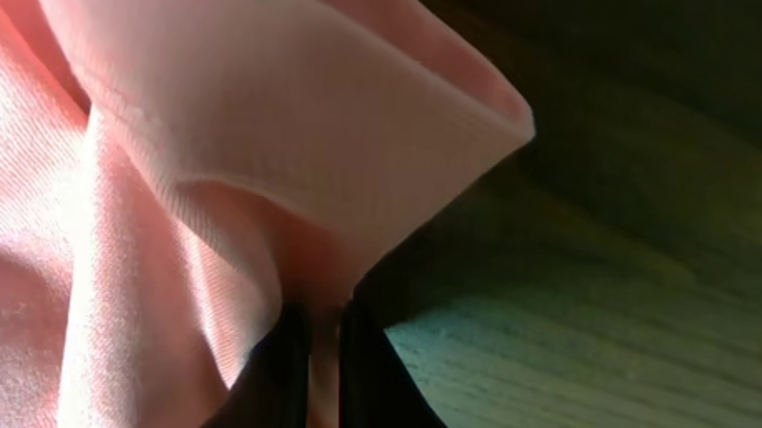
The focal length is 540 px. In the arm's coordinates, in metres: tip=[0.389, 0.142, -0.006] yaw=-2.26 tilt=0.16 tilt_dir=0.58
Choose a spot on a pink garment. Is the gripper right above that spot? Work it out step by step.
Pink garment: at (68, 224)
Where the gripper would land: (326, 329)
Gap right in the picture ≈ -0.048 m
Gap up in the picture ≈ 0.017 m
Picture right, in the arm's axes = (cos(yaw), sin(yaw)) = (cos(-2.26), sin(-2.26)) = (-0.636, -0.772)
Picture up, in the arm's axes = (-sin(yaw), cos(yaw)) = (0.772, -0.636)
Move = gap right × picture right + gap up × picture up = -0.048 × (-0.636, -0.772) + 0.017 × (0.772, -0.636) = (0.044, 0.026) m
New position = tip + move = (0.389, 0.142) + (0.044, 0.026) = (0.433, 0.168) m
Distance to move = √(0.044² + 0.026²) = 0.051 m
Lined up (within 0.02 m)? 0.051 ≥ 0.02, so no
